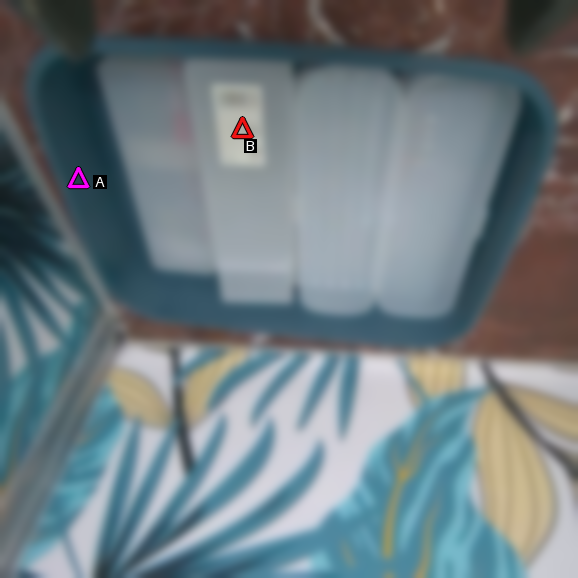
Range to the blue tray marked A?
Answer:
Estimated at 13 in.
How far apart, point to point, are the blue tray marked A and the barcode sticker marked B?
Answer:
roughly 6 in
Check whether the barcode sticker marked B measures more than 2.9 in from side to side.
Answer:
no
